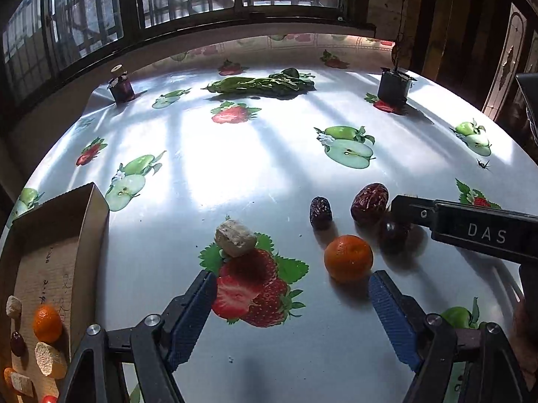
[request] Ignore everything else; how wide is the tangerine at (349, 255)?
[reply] 3.2 cm.
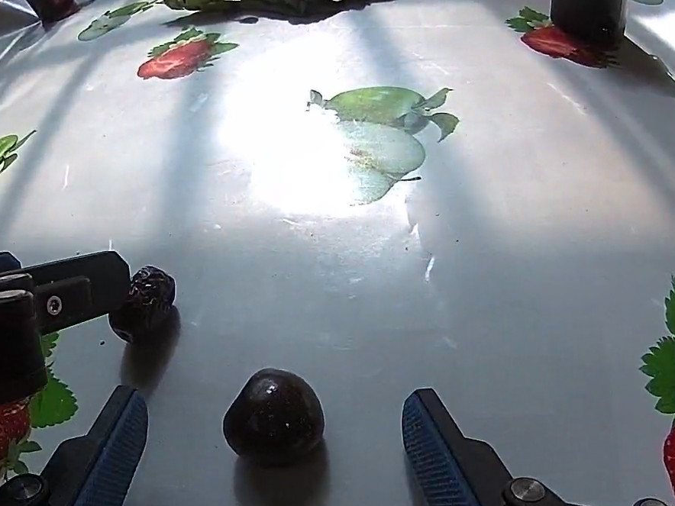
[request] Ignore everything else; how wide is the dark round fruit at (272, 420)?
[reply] 2.4 cm.
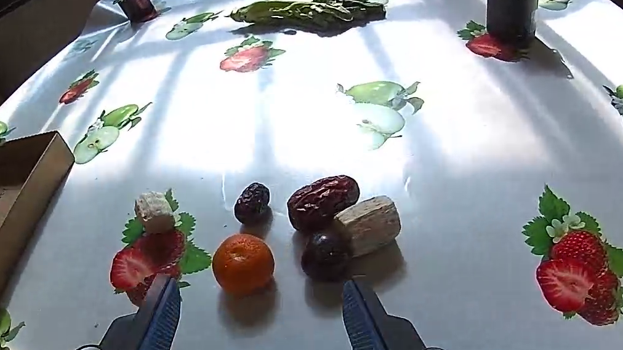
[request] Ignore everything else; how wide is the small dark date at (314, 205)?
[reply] 2.4 cm.
